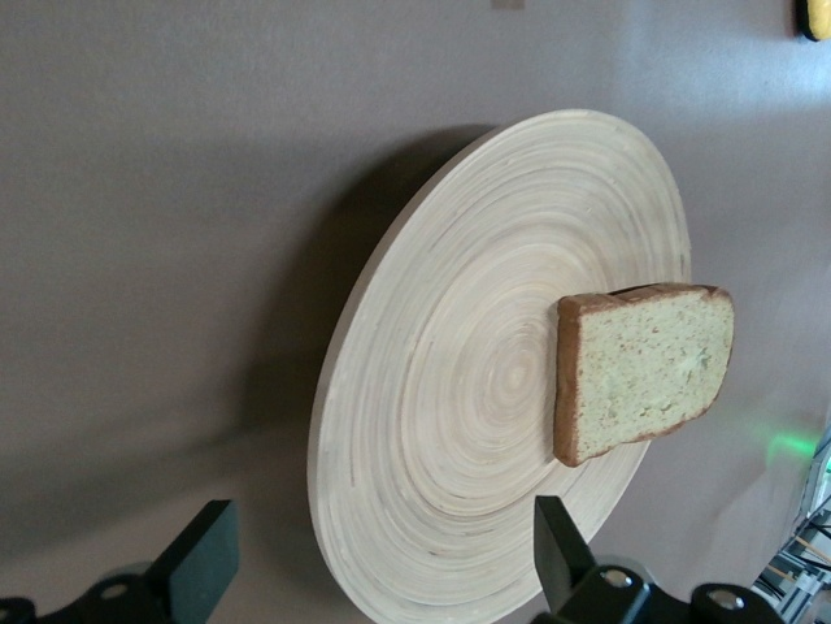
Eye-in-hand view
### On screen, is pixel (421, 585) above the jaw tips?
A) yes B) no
B) no

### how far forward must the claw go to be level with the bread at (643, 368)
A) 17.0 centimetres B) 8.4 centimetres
A) 17.0 centimetres

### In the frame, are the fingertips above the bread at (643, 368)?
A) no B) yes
A) no

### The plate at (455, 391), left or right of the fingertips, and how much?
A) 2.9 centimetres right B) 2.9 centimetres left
A) 2.9 centimetres right

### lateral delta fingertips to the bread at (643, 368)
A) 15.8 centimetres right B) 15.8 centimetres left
A) 15.8 centimetres right

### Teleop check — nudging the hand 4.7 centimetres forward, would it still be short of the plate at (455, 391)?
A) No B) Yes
B) Yes

